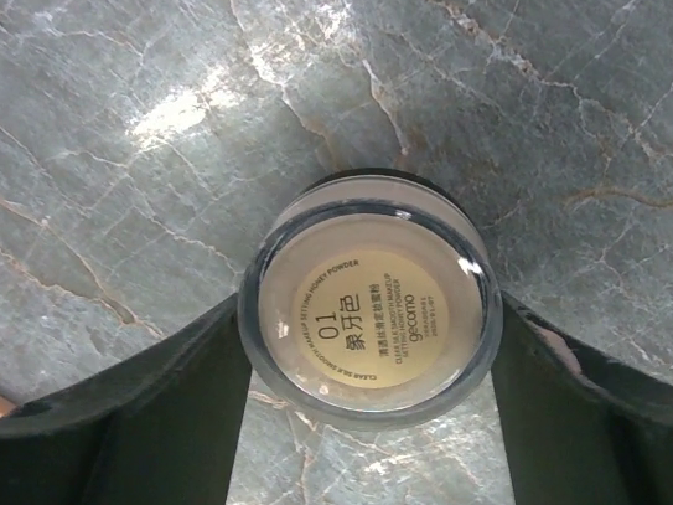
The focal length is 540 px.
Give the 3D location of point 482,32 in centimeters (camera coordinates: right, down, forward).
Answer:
(3.5, -5.2, 12.3)

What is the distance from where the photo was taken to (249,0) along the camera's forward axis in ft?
0.415

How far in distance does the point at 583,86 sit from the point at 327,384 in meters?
0.092

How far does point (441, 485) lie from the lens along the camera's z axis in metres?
0.177

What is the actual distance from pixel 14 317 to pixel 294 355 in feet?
0.340

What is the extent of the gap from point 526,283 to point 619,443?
8.2cm

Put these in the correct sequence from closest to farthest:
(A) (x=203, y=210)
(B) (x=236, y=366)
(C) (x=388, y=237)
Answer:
(C) (x=388, y=237) → (B) (x=236, y=366) → (A) (x=203, y=210)

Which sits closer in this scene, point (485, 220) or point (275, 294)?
point (275, 294)

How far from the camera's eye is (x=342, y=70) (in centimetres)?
13.0

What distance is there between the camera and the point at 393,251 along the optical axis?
108 mm

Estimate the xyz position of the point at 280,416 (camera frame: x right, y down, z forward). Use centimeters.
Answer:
(-1.7, 5.2, 17.3)

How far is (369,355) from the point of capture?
114 millimetres

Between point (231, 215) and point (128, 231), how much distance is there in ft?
0.100

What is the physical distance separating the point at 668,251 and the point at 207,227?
0.126 m

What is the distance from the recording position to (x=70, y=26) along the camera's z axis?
134 mm

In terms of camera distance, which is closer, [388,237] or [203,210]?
[388,237]

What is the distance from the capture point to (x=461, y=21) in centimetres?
12.2

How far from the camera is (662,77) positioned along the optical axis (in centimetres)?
12.1

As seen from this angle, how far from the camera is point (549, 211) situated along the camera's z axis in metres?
0.137

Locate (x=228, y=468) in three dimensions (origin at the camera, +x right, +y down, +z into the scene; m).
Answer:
(-0.024, 0.049, 0.124)

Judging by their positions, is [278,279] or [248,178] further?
[248,178]

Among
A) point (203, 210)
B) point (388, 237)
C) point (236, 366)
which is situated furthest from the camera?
point (203, 210)
